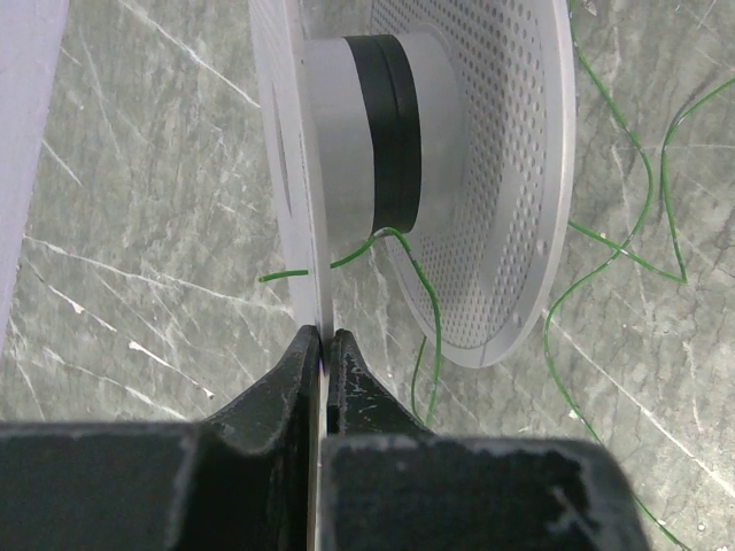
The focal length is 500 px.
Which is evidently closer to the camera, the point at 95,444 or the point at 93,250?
the point at 95,444

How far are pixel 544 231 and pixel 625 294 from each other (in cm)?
15.6

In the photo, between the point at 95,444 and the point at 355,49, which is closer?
the point at 95,444

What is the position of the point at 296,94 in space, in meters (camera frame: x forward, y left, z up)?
(0.105, 0.015, 0.039)

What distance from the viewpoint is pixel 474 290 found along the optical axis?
0.181 metres

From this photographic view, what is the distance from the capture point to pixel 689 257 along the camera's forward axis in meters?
0.251

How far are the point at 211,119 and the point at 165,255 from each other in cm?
11.1

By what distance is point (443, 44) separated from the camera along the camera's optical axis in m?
0.171

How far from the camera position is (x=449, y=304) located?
0.205 m

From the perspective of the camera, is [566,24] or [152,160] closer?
[566,24]

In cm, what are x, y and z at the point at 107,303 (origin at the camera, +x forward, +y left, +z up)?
(41.7, 22.4, -2.4)

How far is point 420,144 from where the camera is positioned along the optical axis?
0.174 m

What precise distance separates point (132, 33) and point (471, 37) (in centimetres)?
33.7

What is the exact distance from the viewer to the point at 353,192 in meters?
0.179

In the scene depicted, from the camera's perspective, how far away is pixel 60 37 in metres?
0.416

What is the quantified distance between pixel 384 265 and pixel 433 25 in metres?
0.163

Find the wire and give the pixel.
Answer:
(433,301)

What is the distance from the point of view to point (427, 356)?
1.012 feet
